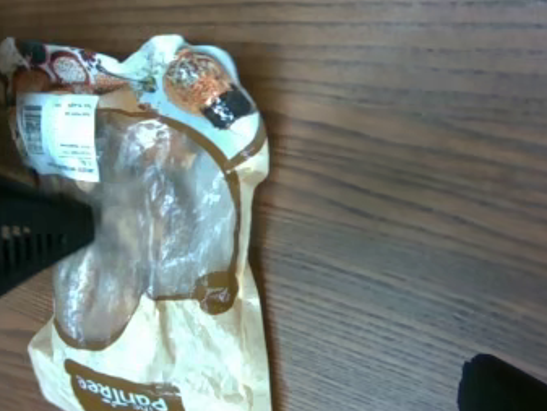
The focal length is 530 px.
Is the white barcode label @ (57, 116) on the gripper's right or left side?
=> That's left.
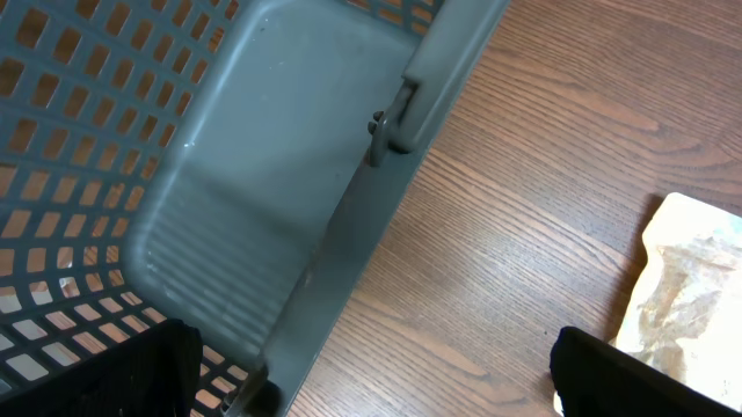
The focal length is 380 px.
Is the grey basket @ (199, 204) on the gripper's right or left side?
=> That's left.
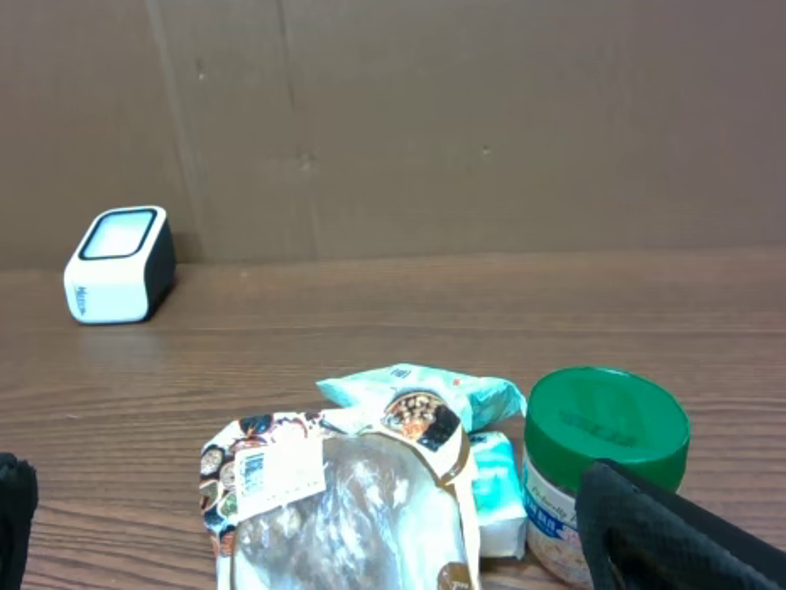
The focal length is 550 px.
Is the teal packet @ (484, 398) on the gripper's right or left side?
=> That's right.
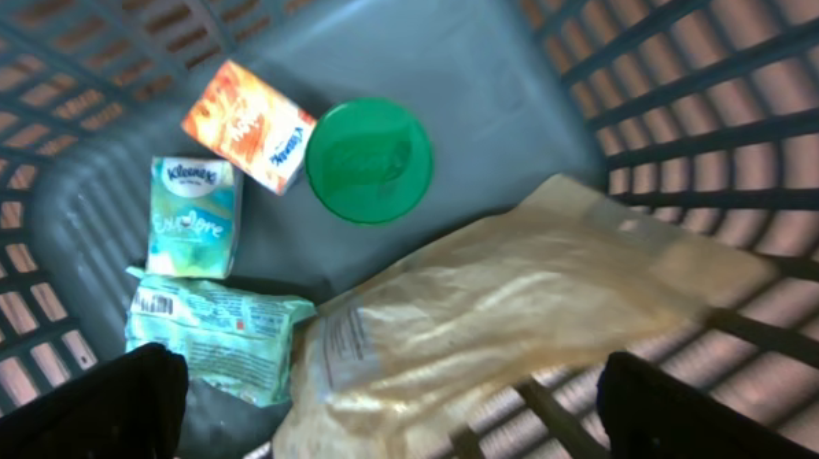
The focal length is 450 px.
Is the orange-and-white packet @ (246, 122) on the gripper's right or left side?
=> That's left.
